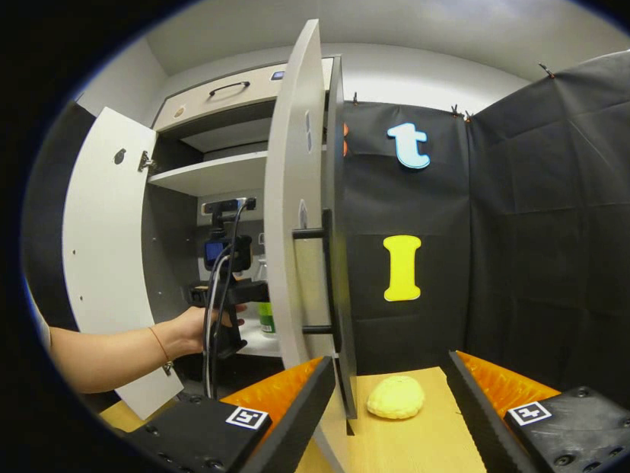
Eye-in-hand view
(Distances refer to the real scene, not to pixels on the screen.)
The distance separating the spot at pixel [291, 131] and the spot at pixel [401, 367] is roughly 120.1 cm.
Along the camera's viewing axis, the spot at pixel [221, 119] is 55.0 cm out.
Out of the spot at pixel [291, 131] and the spot at pixel [426, 171], closest to the camera is the spot at pixel [291, 131].
Ranking the spot at pixel [517, 243] and the spot at pixel [578, 151] by depth, the farther comes out as the spot at pixel [517, 243].
The Euclidean distance from the spot at pixel [221, 119] to the spot at pixel [517, 243] measures 108.4 cm.
